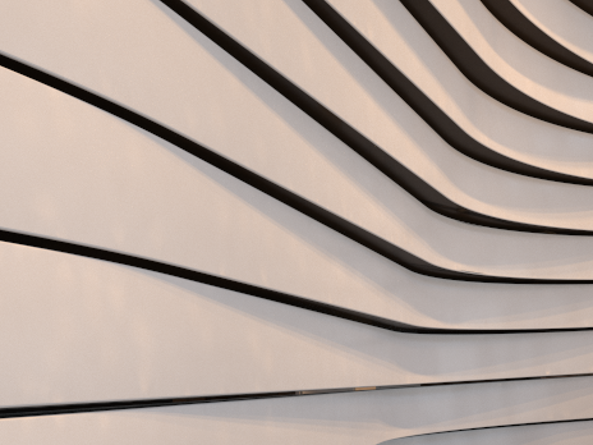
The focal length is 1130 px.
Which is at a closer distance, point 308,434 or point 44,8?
point 44,8

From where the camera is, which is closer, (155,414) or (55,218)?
(55,218)

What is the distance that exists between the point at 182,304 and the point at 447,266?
2091 millimetres

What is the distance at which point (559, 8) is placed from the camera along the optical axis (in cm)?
378

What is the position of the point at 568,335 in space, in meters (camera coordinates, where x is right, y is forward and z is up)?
(1.07, 4.35, -0.44)

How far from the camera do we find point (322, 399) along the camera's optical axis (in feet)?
8.60

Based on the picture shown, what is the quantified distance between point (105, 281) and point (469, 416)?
117 inches

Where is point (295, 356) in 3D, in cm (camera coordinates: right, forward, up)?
(0, 222, -26)

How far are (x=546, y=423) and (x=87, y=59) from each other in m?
3.40

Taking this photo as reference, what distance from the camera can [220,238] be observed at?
68.9 inches

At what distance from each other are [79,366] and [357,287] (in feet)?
4.77

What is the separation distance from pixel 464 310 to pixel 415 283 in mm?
446

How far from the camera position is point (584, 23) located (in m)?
3.98

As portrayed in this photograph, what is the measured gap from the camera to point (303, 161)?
2.16 metres

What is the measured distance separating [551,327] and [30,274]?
3.29 metres

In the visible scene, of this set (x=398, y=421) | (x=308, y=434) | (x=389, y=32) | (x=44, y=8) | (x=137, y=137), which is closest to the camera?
(x=44, y=8)

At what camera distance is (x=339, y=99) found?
7.59 ft

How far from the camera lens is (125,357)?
55.0 inches

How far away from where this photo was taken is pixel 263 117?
1.96 meters

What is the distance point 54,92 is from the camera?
130 cm

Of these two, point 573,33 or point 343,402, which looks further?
point 573,33

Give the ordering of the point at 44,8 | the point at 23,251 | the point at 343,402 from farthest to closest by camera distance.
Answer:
the point at 343,402, the point at 44,8, the point at 23,251

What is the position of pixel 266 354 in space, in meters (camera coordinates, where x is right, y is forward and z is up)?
(-0.05, 2.01, -0.24)
